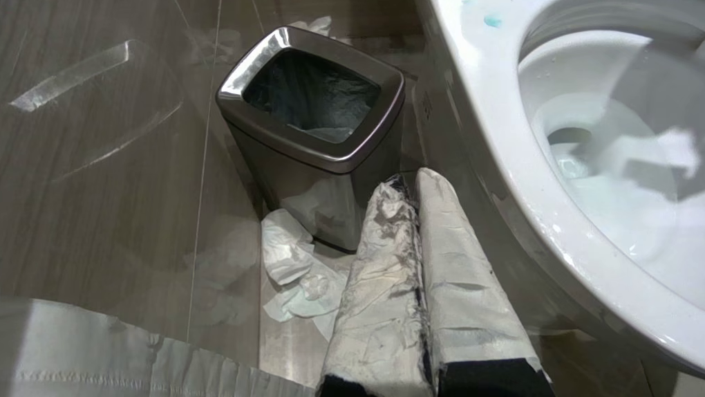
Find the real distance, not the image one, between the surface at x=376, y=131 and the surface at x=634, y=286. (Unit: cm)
Close to 34.2 cm.
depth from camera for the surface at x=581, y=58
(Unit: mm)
Looks like 576 mm.
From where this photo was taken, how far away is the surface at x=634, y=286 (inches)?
Around 13.4 in.
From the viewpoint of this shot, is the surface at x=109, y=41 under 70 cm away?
yes
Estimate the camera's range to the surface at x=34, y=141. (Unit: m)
The depth is 0.312 m.
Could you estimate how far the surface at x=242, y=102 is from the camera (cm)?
Roughly 62.2 cm.
